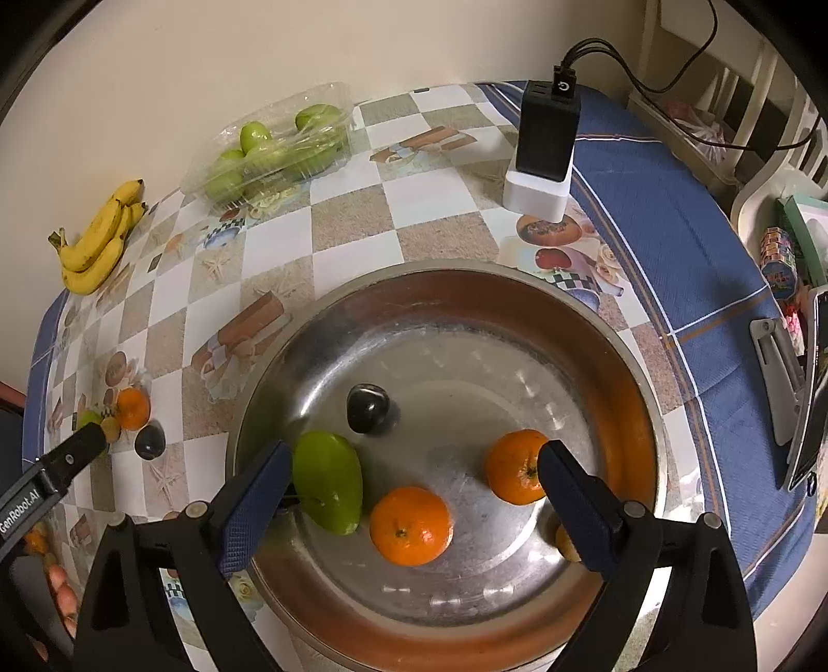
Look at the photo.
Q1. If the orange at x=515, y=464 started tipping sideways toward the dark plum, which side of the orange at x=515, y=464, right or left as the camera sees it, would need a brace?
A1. left

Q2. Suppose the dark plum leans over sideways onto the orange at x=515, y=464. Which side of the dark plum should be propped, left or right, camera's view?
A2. right

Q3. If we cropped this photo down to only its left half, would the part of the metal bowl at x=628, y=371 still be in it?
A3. no

